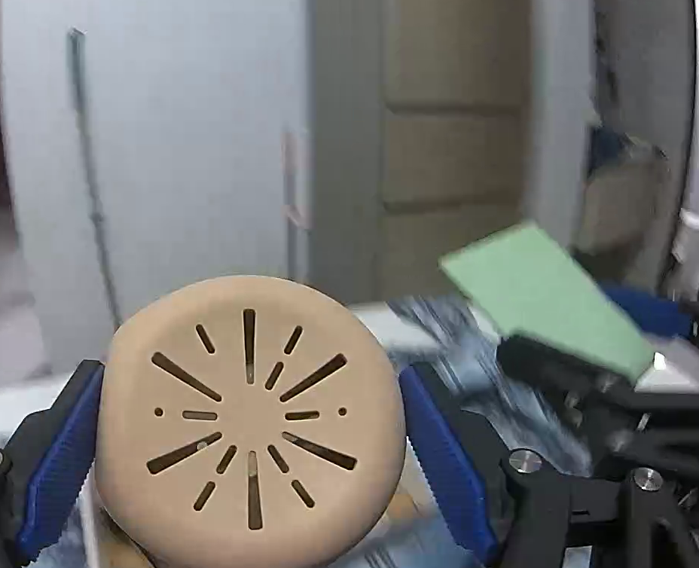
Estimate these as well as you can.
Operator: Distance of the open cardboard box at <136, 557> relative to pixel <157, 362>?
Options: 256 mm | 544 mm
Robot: 256 mm
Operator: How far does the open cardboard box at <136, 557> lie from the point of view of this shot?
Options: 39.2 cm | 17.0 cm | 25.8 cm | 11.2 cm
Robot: 25.8 cm
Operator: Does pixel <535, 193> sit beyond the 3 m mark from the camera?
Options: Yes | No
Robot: No
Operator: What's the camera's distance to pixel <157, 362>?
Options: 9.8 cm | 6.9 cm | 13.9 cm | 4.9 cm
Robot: 9.8 cm
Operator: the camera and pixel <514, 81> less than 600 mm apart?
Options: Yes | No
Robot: No
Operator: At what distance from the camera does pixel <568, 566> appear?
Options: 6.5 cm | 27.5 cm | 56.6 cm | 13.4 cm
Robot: 27.5 cm
